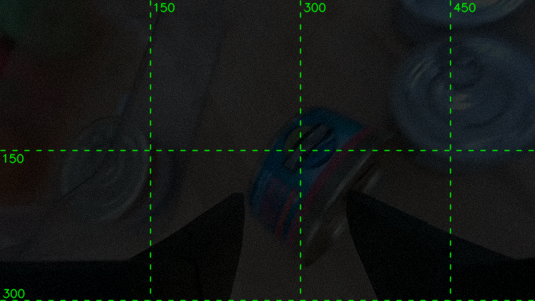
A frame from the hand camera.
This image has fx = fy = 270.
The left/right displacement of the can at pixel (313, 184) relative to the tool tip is 0.009 m to the right.
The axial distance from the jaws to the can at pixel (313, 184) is 0.008 m.
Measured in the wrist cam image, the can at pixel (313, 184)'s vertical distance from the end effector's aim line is 0.003 m up.
